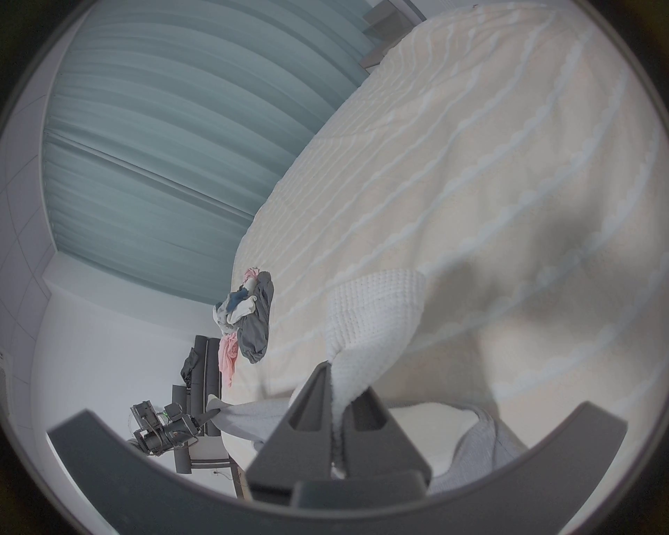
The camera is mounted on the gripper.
Which is more close to camera, the spot at <400, 191> or the spot at <361, 230>?
Answer: spot at <400, 191>
What's the distance from my viewpoint to the spot at <235, 344> (centimeters)? A rough figure will do.
Answer: 71
Identify the one closer to the camera: the spot at <444, 237> or the spot at <477, 379>.
Answer: spot at <477, 379>
